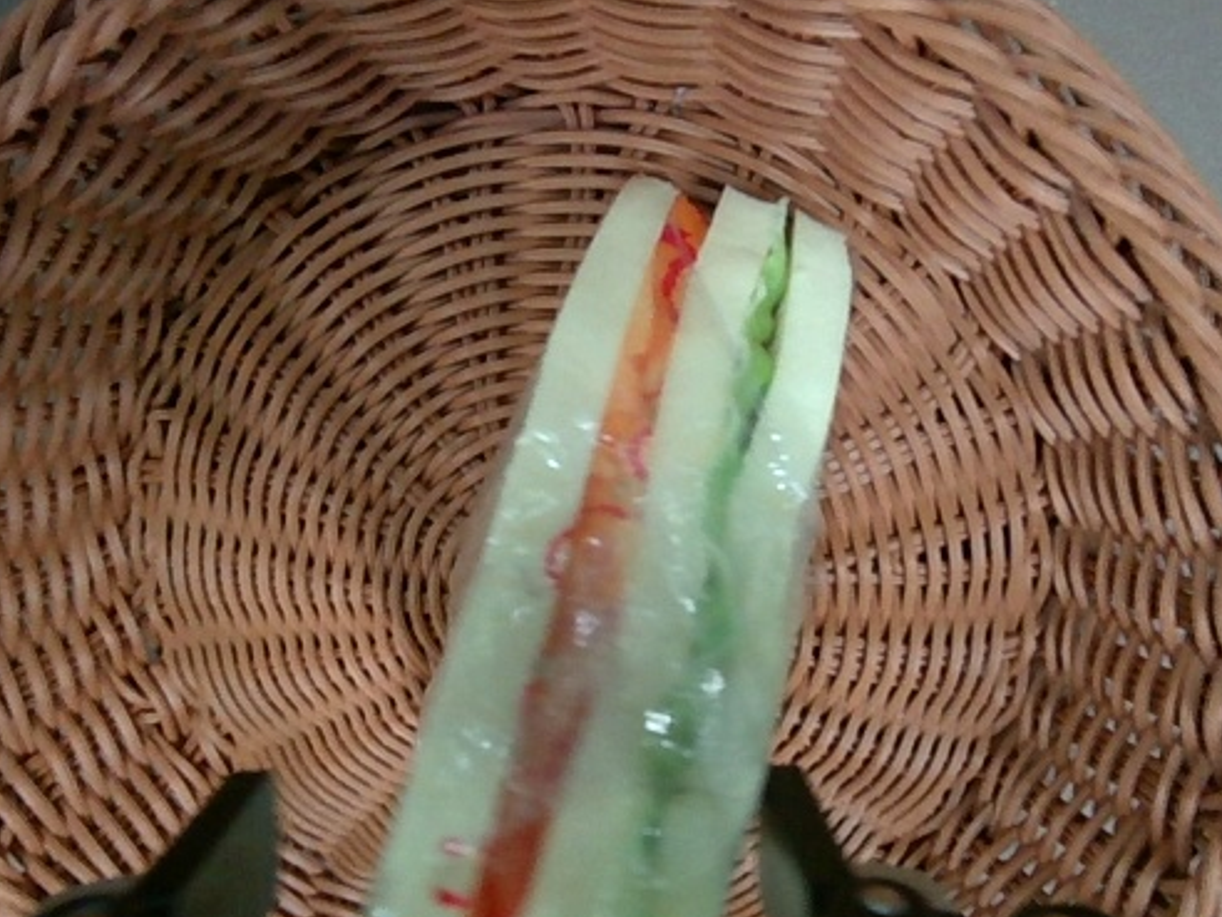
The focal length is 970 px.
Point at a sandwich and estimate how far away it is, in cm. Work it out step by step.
Pixel: (644, 625)
Endpoints: (471, 572), (790, 657)
Apparent span = √((790 − 471)² + (657 − 572)²) = 330 px
Actual span ≈ 5.1 cm
Distance from the camera = focal length × actual span ÷ apparent span = 970 × 5.1 ÷ 330 = 15.0 cm
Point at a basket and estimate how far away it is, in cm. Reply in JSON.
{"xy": [147, 296], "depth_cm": 21.3}
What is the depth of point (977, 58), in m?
0.148
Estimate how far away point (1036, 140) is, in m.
0.154
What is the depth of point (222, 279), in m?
0.216
